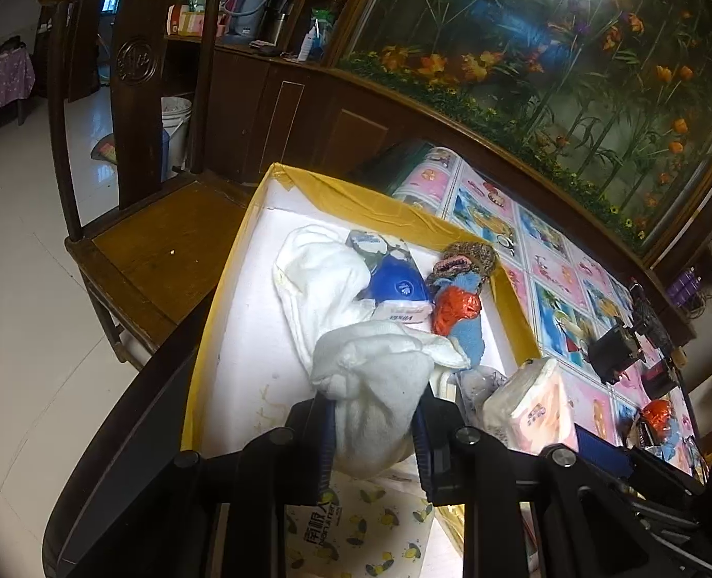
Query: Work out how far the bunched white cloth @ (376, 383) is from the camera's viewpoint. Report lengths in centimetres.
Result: The camera is 8.8 cm from the bunched white cloth @ (376, 383).
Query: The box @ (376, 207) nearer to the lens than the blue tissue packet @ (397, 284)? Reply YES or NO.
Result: NO.
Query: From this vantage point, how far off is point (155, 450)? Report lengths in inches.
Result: Its depth is about 5.1 in.
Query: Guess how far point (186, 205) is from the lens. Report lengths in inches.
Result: 25.4 in or so.
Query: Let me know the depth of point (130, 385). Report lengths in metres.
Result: I'd estimate 0.153 m.
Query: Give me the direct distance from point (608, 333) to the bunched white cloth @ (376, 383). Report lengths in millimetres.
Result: It's about 388 mm.
